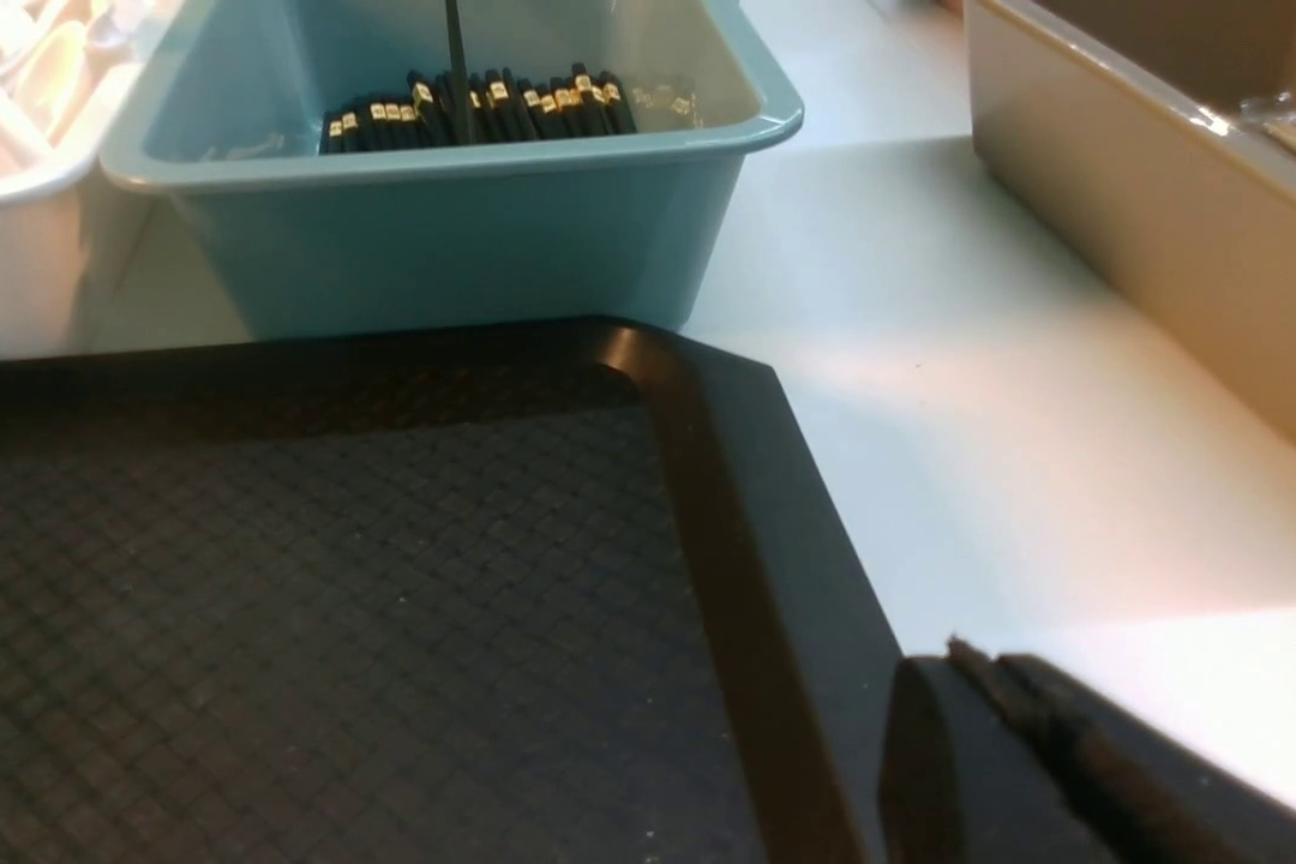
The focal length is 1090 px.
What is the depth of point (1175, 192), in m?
0.375
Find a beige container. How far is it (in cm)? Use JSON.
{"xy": [1113, 79], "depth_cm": 37.6}
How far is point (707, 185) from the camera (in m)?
0.359
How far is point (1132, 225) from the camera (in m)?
0.410
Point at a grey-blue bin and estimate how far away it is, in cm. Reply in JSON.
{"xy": [547, 229], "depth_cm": 36.4}
